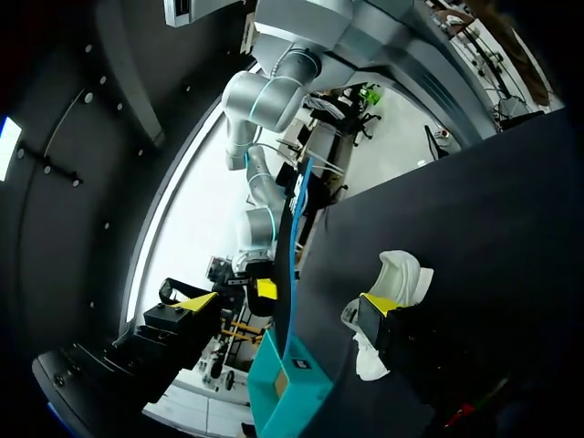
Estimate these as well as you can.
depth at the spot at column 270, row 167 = 338 cm
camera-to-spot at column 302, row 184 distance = 21 cm
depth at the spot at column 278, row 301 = 24 cm
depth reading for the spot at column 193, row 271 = 283 cm
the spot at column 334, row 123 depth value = 258 cm
